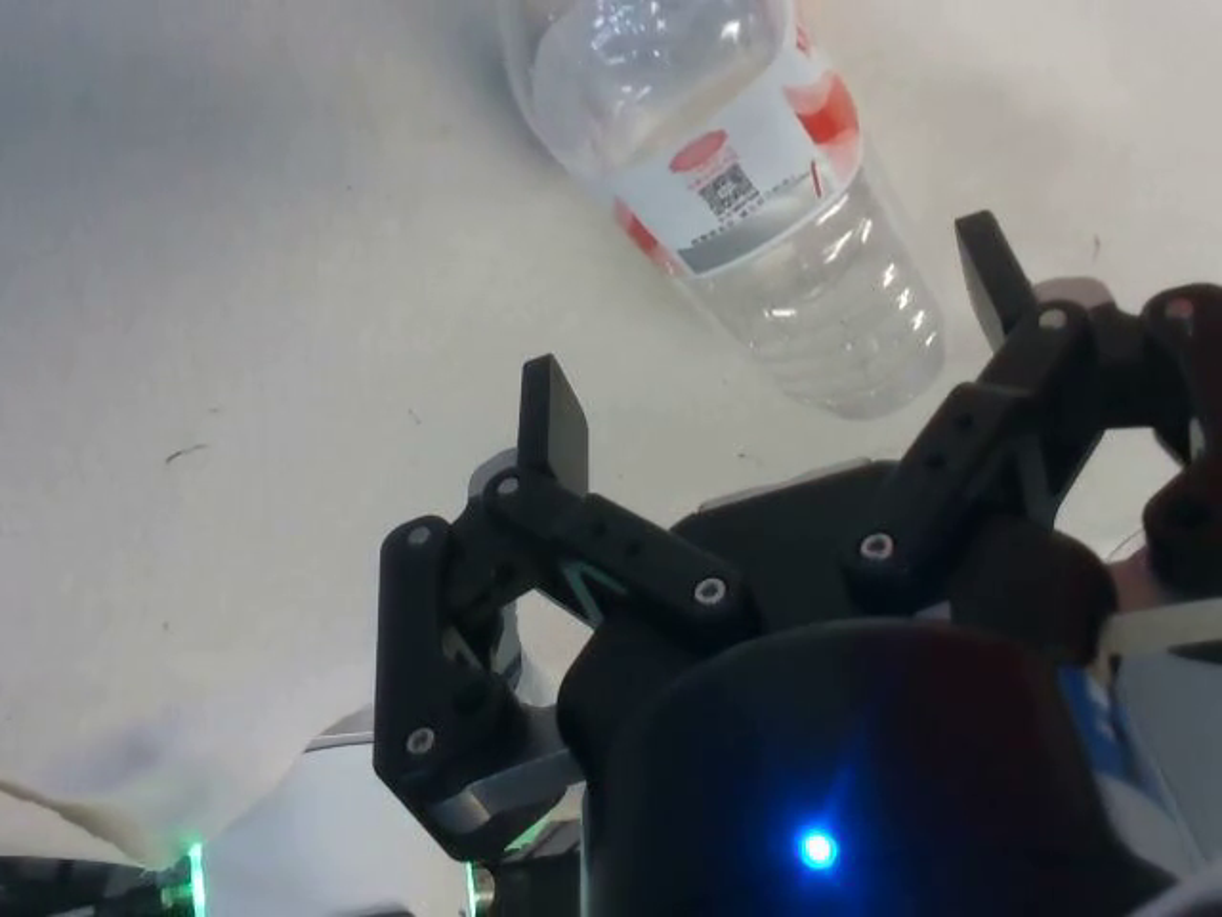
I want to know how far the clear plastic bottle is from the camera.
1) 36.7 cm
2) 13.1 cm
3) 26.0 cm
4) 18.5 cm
3
